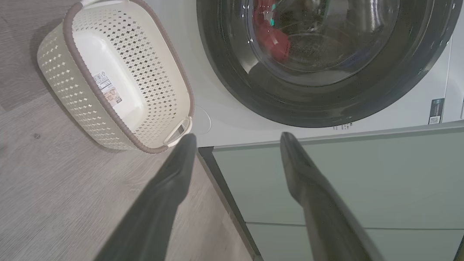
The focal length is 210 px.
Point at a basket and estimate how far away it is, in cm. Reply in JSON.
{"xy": [110, 65], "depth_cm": 54.6}
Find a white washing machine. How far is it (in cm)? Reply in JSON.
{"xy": [328, 51], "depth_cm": 52.4}
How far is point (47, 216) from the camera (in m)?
0.38
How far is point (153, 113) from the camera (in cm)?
61.6
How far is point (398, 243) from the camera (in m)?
0.81
